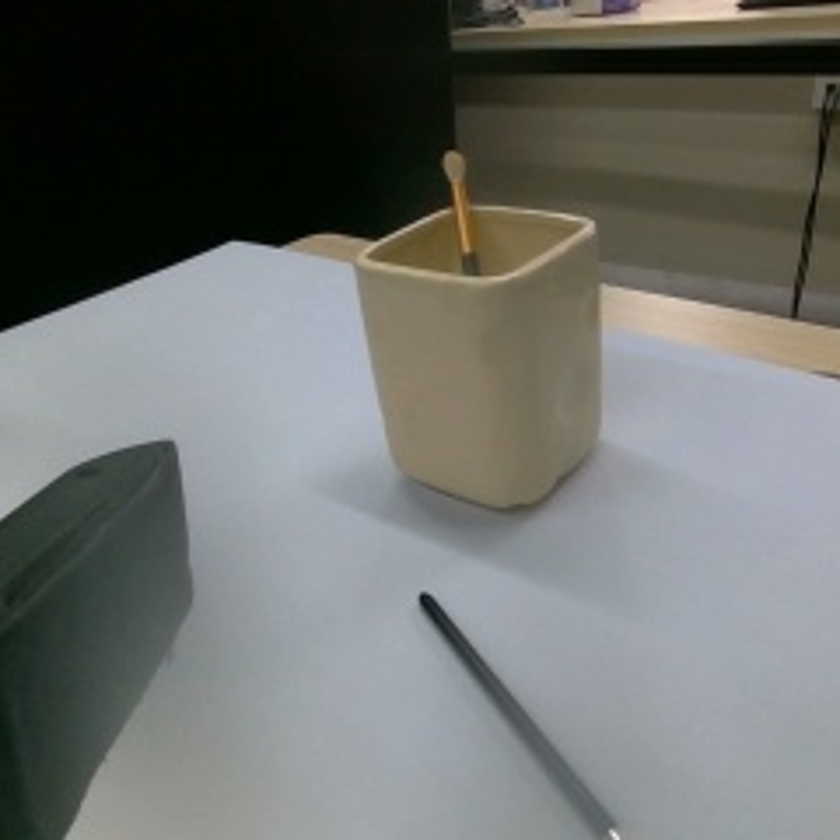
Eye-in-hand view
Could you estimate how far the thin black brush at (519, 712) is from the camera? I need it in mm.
242 millimetres
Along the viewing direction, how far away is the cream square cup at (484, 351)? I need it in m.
0.284 metres
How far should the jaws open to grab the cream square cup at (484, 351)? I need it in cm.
9.7 centimetres
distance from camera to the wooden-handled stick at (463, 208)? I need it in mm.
344 millimetres
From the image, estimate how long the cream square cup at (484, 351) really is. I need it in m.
0.136 metres
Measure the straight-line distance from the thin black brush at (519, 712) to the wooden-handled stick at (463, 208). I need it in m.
0.216 metres
